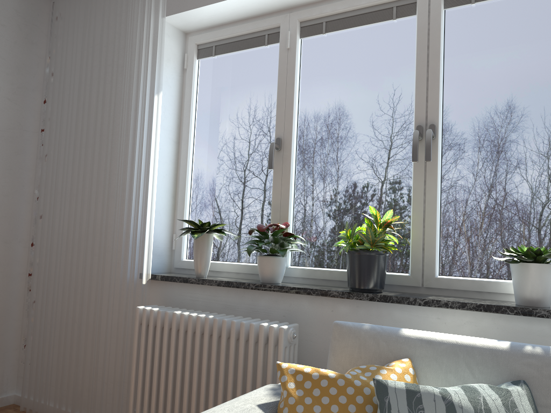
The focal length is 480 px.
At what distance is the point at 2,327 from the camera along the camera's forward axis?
3.13 meters

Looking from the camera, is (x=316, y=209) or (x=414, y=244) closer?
(x=414, y=244)

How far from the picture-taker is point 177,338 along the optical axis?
2.32 m

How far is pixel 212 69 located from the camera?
9.64 feet

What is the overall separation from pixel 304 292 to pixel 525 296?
0.89 metres

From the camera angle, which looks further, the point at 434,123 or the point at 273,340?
the point at 434,123

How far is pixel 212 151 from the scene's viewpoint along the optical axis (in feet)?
9.45

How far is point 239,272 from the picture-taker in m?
2.67

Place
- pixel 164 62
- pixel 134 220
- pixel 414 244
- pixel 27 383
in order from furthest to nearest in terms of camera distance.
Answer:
pixel 27 383, pixel 164 62, pixel 134 220, pixel 414 244

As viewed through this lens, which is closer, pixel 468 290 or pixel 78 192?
pixel 468 290

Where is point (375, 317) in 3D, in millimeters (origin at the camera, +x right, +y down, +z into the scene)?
(425, 435, 2032)

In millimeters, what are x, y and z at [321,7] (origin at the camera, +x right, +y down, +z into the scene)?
(246, -1107, 2548)

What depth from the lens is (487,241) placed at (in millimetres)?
2074

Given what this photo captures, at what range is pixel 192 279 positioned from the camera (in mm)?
2499

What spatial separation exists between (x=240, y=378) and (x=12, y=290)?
77.2 inches

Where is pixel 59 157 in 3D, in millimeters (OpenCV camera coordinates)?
(-1387, -370, 3070)

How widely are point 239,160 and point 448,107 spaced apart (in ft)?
3.85

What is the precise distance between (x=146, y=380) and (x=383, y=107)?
5.85ft

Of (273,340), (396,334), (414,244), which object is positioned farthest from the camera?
(414,244)

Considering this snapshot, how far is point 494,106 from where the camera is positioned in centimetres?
211

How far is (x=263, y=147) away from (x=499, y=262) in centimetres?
135

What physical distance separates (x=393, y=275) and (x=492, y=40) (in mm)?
1150

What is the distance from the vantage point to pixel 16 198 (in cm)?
321
